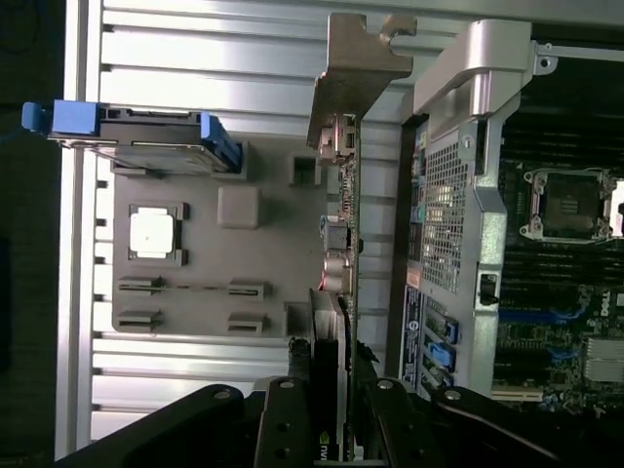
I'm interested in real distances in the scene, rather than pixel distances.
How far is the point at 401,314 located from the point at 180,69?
0.343m

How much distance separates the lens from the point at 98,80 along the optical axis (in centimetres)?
39.7

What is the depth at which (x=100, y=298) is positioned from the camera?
0.410 metres

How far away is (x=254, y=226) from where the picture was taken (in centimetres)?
26.0

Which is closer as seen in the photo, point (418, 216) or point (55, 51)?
point (418, 216)

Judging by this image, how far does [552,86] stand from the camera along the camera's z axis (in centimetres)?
30.5

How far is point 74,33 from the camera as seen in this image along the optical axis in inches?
15.40

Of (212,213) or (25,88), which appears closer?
(212,213)

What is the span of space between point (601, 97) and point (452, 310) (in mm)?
232

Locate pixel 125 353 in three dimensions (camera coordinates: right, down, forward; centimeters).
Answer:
(-20.0, 12.4, 41.1)

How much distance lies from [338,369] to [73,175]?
0.390 metres

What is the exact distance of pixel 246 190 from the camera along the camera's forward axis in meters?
0.259

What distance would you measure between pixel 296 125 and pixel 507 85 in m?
0.215

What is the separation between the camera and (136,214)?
38.0cm

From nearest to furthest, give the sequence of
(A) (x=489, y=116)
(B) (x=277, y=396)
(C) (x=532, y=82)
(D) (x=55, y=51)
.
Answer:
(B) (x=277, y=396) → (A) (x=489, y=116) → (C) (x=532, y=82) → (D) (x=55, y=51)

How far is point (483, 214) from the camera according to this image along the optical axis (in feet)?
0.793

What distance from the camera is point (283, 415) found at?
89 mm

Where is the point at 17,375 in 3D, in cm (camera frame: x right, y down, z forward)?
(-104.2, 48.7, 134.5)

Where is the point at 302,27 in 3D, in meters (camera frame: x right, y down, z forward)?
(-0.009, -0.220, 0.397)

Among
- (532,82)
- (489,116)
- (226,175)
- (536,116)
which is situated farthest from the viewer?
(536,116)

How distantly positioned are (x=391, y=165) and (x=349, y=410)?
12.74 inches

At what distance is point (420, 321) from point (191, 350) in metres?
0.246

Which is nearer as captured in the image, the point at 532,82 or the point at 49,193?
the point at 532,82
